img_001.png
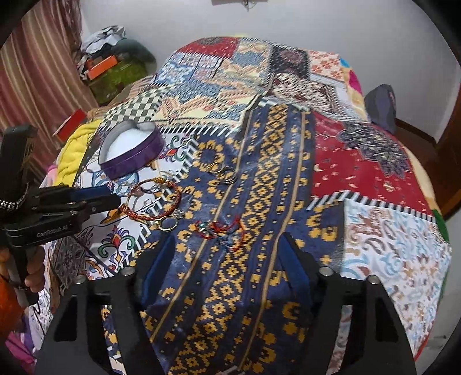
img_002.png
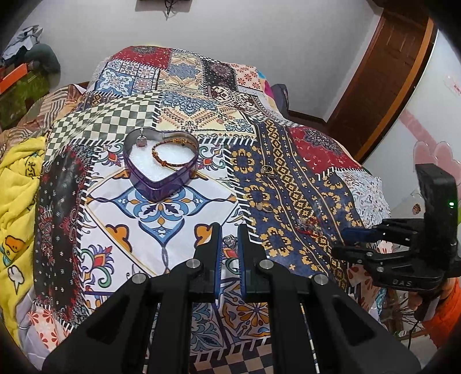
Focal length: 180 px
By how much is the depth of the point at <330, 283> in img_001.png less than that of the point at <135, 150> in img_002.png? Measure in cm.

13.6 centimeters.

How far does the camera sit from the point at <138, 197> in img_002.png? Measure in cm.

18.3 centimeters.

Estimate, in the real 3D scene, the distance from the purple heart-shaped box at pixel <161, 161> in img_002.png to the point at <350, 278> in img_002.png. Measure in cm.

28.8 centimeters.

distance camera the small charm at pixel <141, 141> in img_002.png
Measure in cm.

20.2 centimeters.

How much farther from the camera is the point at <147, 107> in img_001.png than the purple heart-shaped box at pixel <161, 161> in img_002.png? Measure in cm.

9.3 centimeters.

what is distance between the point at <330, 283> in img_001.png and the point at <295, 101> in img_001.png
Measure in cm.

41.8 centimeters.

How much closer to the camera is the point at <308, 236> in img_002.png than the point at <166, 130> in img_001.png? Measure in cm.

3.7 centimeters.

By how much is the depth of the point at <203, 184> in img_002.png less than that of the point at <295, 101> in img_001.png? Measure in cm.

14.3 centimeters.

